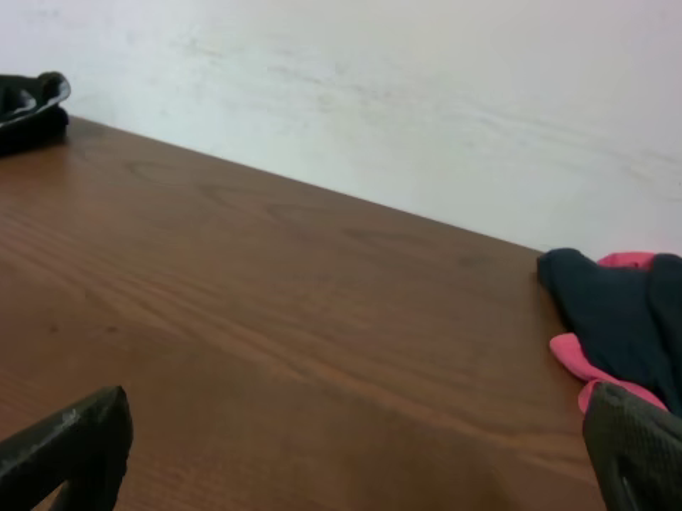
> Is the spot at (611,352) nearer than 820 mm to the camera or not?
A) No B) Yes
B)
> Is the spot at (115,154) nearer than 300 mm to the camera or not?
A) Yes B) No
B)
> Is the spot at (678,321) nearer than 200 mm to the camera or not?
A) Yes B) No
B)
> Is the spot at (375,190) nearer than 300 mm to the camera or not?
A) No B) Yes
A)
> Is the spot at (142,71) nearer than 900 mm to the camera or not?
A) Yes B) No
A)
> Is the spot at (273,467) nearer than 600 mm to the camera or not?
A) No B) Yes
B)
